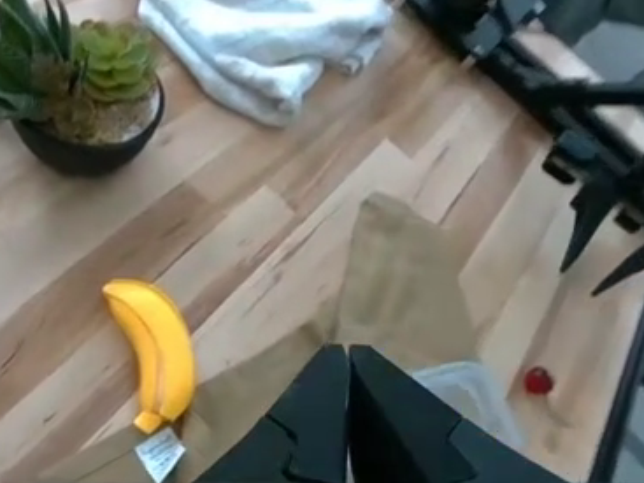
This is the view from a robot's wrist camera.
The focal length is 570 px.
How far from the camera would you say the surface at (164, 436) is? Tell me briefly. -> About 342 millimetres.
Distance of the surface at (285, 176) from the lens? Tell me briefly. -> Around 487 millimetres.
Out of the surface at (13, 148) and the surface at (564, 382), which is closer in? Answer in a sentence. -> Pretty sure it's the surface at (13, 148).
